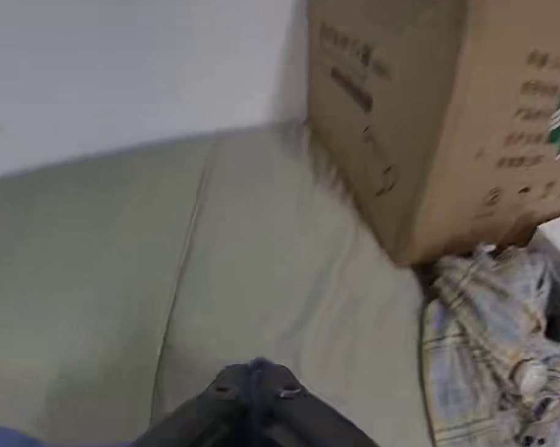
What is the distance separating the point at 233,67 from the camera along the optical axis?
0.870m

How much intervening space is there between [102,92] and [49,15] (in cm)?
26.0

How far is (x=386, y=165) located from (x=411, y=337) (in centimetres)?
28.9

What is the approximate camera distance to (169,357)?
0.462 metres

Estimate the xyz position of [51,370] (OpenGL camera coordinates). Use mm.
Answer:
(-345, -228, -426)

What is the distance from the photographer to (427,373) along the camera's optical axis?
1.403ft

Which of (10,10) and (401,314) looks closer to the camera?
(401,314)

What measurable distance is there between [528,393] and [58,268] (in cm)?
81.2

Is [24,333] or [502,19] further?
[24,333]

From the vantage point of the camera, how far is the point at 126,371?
439 mm

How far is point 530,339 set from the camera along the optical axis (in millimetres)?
389

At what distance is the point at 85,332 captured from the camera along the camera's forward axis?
1.583 feet

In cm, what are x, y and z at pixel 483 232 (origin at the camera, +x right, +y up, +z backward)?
(36.9, -1.5, -56.7)

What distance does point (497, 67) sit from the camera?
360mm

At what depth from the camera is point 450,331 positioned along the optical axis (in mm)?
452

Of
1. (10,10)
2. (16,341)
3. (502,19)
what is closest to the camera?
(502,19)

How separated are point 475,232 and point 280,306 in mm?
366

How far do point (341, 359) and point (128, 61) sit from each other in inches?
33.03

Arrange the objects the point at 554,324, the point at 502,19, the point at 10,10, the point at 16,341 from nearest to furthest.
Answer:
the point at 502,19, the point at 554,324, the point at 16,341, the point at 10,10

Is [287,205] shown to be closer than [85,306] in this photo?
No

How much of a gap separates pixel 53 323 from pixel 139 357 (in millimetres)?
180

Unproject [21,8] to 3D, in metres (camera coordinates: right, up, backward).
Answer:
(-0.633, 0.543, -0.596)

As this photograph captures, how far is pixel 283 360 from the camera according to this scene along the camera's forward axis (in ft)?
1.516
